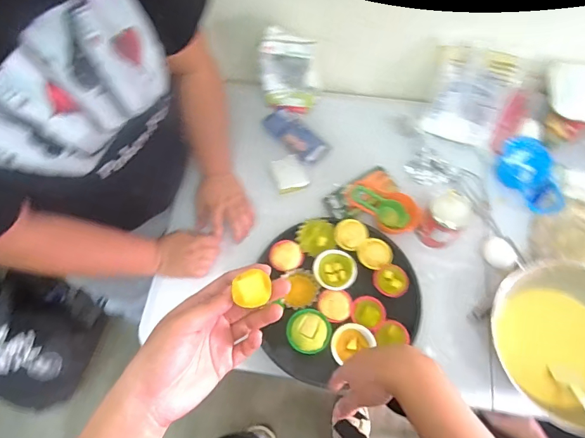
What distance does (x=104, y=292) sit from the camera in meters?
1.016

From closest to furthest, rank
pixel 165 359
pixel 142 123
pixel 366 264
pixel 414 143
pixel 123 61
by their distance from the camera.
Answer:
1. pixel 165 359
2. pixel 123 61
3. pixel 142 123
4. pixel 366 264
5. pixel 414 143

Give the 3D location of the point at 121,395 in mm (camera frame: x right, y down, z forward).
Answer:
(-134, 138, 314)

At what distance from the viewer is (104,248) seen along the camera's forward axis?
641mm

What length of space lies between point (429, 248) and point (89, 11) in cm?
61.6

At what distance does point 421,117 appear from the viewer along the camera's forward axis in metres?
0.778

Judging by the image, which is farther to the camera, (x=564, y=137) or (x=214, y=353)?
(x=564, y=137)

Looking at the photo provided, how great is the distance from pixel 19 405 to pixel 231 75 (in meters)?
1.124

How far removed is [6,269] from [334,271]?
1.109 m

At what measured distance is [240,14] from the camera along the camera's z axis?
0.744 m

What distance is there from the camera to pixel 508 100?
0.708m

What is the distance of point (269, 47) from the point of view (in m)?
0.667

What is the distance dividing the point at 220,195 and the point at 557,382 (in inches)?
24.15

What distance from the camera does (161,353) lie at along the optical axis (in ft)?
1.015

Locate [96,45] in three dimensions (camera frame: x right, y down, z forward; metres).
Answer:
(-0.216, -0.192, 0.443)

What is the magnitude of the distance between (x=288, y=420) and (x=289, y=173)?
81.1cm

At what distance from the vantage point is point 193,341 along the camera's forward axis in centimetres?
32.4

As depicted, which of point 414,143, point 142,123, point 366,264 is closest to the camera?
point 142,123

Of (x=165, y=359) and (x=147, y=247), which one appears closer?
(x=165, y=359)

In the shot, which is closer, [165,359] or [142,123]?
[165,359]

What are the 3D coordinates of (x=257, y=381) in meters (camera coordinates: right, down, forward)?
(-0.105, 0.490, 1.210)

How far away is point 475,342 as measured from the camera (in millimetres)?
665

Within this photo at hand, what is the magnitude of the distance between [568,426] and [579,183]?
43.6 cm
